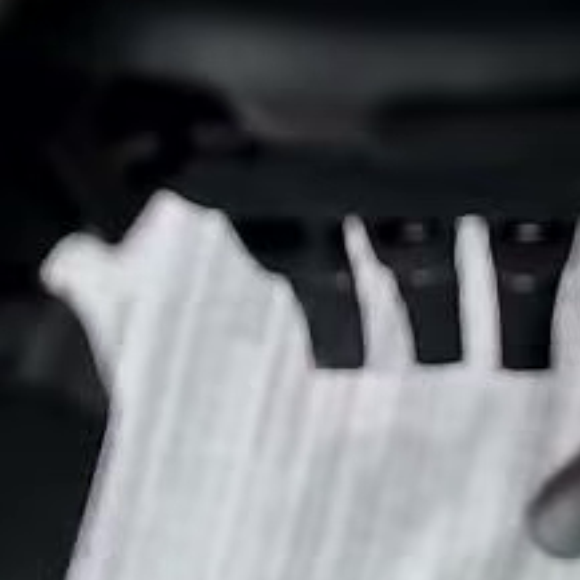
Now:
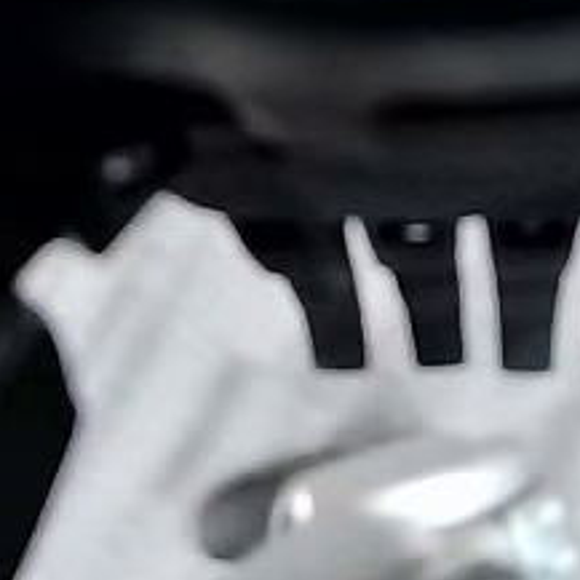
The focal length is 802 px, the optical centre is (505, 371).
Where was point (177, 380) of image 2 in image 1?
out of view
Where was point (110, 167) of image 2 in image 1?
on the gripper
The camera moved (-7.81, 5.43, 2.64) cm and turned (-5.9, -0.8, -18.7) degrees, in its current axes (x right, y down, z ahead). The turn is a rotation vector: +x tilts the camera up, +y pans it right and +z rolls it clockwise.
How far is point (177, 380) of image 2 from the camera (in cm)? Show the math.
Match in image 1: out of view, so can't triangulate
Depth by eye ≈ 60.4 cm
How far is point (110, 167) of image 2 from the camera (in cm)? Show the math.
Match in image 1: it moves with the camera, so can't triangulate
Depth by eye ≈ 6.6 cm
